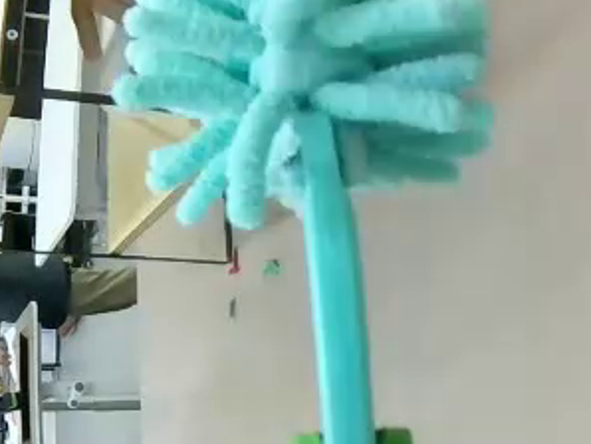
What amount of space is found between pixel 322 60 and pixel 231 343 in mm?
790

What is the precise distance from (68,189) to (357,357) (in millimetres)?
1953

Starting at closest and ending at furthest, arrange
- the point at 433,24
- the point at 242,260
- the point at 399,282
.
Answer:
the point at 433,24 → the point at 399,282 → the point at 242,260

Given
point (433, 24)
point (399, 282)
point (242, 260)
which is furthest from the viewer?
point (242, 260)

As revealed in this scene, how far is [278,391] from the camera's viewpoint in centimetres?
77.6

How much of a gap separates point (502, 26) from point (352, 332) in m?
0.45

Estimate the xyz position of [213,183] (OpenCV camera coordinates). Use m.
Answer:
(-0.017, -0.008, 0.149)

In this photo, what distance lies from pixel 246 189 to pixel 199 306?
872 millimetres

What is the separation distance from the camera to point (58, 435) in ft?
10.65

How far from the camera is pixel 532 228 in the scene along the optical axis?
1.560ft

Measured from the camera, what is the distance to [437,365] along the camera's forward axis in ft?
1.80

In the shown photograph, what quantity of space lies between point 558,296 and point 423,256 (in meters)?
0.15

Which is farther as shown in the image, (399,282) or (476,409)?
(399,282)

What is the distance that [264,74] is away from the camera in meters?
0.13

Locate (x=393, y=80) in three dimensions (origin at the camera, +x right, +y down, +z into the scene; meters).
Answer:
(0.018, -0.027, 0.131)

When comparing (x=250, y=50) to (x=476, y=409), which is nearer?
(x=250, y=50)

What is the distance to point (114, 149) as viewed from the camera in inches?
32.72

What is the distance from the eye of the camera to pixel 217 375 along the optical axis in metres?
0.92

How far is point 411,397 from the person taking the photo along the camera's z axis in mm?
575

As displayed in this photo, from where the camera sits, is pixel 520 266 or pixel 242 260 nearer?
pixel 520 266

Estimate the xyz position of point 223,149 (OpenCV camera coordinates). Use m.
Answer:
(-0.015, -0.015, 0.145)

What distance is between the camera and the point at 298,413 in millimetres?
732
